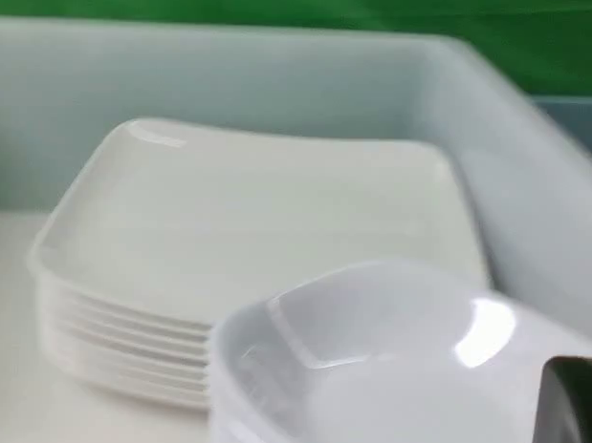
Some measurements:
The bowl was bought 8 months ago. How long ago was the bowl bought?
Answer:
8 months ago
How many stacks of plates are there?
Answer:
There is one stack of plates.
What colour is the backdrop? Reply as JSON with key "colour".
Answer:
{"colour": "green"}
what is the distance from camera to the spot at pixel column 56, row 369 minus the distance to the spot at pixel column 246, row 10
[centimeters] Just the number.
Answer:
-15.9
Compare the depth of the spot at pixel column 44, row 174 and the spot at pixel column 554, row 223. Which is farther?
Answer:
spot at pixel column 44, row 174
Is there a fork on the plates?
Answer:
No, there isn't.
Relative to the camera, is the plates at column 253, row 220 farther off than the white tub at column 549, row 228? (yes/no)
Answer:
Yes
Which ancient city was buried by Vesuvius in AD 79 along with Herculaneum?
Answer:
Pompeii
